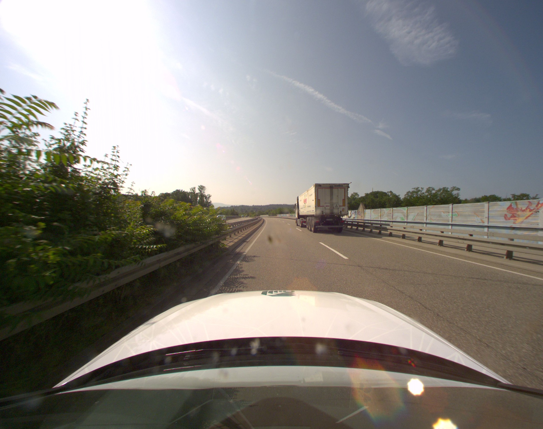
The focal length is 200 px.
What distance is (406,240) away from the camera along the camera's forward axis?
1099cm

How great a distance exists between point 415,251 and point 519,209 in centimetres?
516

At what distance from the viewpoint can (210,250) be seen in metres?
7.59

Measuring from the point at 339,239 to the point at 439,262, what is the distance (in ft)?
19.6

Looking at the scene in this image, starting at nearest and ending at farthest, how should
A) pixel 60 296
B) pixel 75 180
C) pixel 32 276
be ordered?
pixel 32 276
pixel 60 296
pixel 75 180

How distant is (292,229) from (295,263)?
46.1ft

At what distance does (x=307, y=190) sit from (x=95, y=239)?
17622mm

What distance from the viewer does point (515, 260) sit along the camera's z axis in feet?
20.6

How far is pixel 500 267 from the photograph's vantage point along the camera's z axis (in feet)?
18.1

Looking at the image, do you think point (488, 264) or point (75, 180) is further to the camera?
point (488, 264)

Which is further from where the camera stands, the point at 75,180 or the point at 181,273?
the point at 181,273

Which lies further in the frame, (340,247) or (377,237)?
(377,237)

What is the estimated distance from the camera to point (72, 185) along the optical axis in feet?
7.35

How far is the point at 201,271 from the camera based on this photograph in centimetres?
527

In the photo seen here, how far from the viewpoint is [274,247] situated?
9.34m

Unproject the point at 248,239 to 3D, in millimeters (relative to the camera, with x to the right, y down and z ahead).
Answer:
(-1679, 1597, 12647)

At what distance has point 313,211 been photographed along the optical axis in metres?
16.2

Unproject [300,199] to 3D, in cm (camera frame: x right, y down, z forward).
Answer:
(299, -159, 2420)

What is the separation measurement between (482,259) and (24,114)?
33.5ft

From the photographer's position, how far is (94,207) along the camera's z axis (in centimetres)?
262

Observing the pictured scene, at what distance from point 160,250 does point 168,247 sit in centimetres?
23

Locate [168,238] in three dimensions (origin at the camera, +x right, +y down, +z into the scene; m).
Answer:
(-2.39, 0.54, 4.53)

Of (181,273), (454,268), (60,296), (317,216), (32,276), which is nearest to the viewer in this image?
(32,276)
